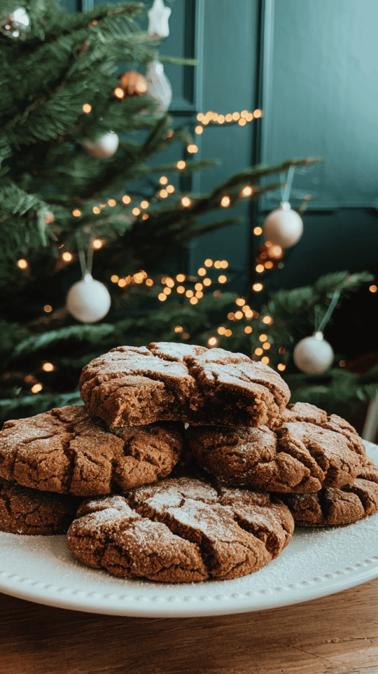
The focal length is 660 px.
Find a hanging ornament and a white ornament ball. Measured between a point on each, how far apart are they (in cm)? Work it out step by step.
Hanging ornament: pixel (284, 219), depth ≈ 95.6 cm
White ornament ball: pixel (88, 300), depth ≈ 80.6 cm
Difference in the image plane ≈ 28.9 cm
Depth difference = 95.6 - 80.6 = 15.0 cm
Straight-line distance = sqrt(difference in the image plane^2 + depth difference^2) = sqrt(28.9^2 + 15.0^2) = 32.6 cm
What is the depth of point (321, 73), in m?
1.215
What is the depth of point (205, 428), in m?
0.495
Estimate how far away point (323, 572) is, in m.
0.434
